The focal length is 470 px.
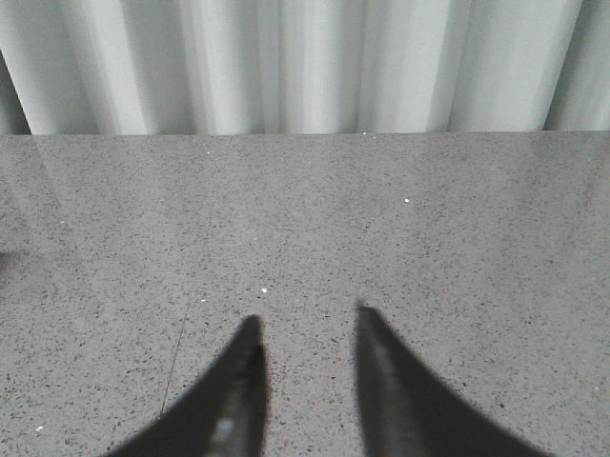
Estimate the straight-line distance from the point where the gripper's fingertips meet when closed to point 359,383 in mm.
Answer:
15

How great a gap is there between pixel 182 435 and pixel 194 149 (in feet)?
1.891

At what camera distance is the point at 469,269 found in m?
0.439

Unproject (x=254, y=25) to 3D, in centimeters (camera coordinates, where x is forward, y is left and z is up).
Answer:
(59.3, 6.0, 24.2)

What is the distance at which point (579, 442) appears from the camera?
31.0 centimetres

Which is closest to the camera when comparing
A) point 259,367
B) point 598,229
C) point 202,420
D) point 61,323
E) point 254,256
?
point 202,420

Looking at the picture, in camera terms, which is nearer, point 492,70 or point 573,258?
point 573,258

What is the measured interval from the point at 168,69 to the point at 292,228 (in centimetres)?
30.5

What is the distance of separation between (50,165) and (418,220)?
449 millimetres

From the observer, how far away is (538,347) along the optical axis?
37.0cm

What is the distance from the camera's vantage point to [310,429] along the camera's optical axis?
0.317 m

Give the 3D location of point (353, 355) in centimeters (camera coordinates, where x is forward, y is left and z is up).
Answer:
(36.3, -4.0, -10.7)

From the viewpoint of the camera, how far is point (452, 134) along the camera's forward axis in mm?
653

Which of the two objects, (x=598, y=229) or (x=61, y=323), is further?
(x=598, y=229)

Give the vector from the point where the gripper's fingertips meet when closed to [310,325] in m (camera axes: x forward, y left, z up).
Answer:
(0.270, -0.004, -0.057)

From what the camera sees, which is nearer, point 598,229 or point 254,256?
point 254,256

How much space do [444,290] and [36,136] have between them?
22.24 inches

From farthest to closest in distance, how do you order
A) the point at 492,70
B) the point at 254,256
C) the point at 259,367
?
the point at 492,70 → the point at 254,256 → the point at 259,367

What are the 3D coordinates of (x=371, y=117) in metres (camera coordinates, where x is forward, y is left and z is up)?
(0.683, -0.101, 0.145)

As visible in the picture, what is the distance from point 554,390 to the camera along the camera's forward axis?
0.341m

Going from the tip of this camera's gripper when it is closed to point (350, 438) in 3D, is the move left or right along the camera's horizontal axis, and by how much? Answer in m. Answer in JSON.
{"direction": "right", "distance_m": 0.029}

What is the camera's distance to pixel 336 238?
1.557ft

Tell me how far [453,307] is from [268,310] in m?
0.158

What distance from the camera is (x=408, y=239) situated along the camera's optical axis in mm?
474

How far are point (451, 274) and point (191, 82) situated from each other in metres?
0.437

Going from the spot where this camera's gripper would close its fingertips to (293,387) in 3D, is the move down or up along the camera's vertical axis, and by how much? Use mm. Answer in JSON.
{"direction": "down", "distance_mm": 91}

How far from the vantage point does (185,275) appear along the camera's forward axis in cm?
43.2
